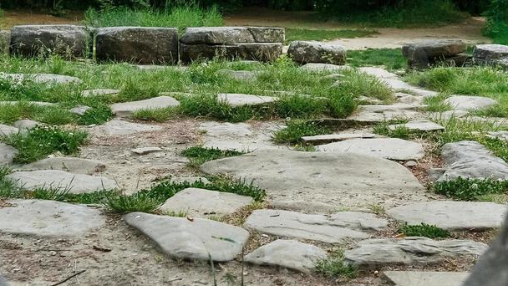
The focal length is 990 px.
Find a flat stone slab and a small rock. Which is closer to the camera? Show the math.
Flat stone slab: pixel (320, 176), depth ≈ 436.1 cm
Small rock: pixel (190, 237), depth ≈ 350.7 cm
Depths: 350.7 < 436.1
Closer: small rock
